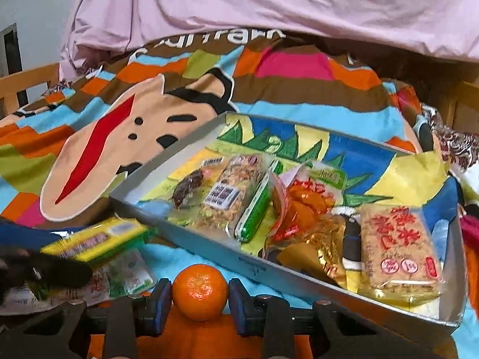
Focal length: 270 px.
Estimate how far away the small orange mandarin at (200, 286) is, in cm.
14.2
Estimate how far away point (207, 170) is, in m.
0.322
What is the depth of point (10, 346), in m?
0.053
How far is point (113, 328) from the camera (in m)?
0.075
